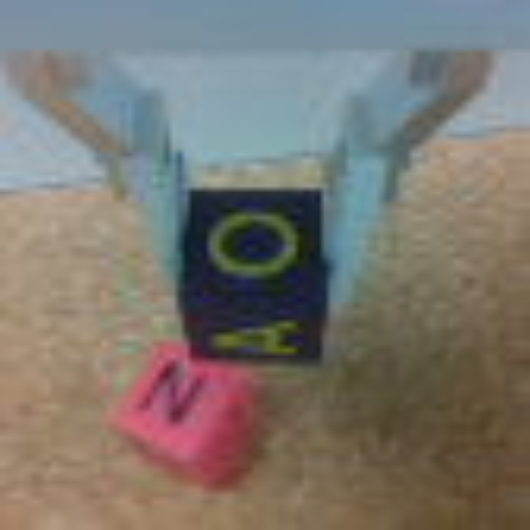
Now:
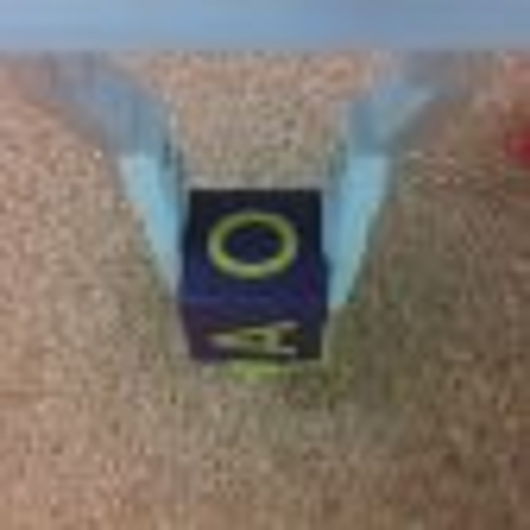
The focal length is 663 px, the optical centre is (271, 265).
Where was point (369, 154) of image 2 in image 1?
moved
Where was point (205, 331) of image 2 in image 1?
moved
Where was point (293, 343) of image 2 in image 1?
moved
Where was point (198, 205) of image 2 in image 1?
moved
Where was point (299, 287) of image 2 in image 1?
moved
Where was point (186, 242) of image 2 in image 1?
moved
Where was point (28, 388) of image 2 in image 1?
out of view
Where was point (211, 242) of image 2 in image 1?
moved
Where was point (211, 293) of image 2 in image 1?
moved
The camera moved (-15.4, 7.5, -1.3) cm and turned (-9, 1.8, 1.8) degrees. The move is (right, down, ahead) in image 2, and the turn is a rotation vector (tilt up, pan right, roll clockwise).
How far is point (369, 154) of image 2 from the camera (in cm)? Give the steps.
In image 1: it moved, so can't triangulate
Depth ≈ 13.8 cm
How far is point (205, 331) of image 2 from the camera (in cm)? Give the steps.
In image 1: it moved, so can't triangulate
Depth ≈ 17.5 cm
